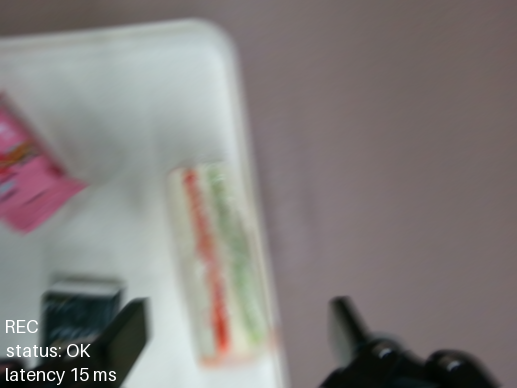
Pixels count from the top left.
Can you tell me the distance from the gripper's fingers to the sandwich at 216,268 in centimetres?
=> 7.2 centimeters
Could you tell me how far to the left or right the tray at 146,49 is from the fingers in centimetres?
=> left by 8.4 centimeters
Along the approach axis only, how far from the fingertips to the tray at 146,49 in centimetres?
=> 11.6 centimeters
